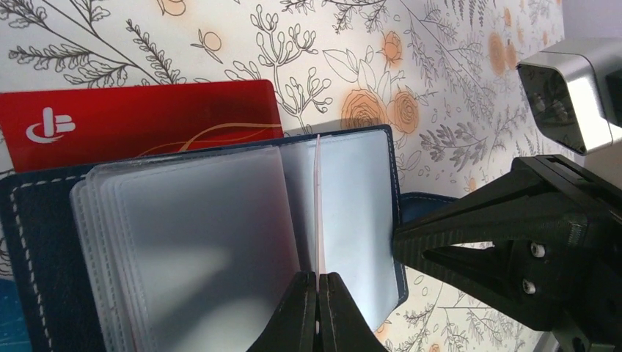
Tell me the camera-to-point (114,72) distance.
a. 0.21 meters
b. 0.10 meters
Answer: b
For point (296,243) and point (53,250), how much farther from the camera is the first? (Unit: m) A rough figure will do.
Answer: 0.04 meters
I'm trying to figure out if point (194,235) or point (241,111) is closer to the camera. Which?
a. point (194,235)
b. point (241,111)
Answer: a
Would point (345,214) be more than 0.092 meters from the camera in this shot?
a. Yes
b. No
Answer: a
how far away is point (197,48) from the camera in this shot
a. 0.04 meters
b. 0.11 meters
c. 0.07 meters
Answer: b
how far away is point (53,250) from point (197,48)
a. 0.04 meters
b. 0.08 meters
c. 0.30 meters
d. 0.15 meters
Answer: b
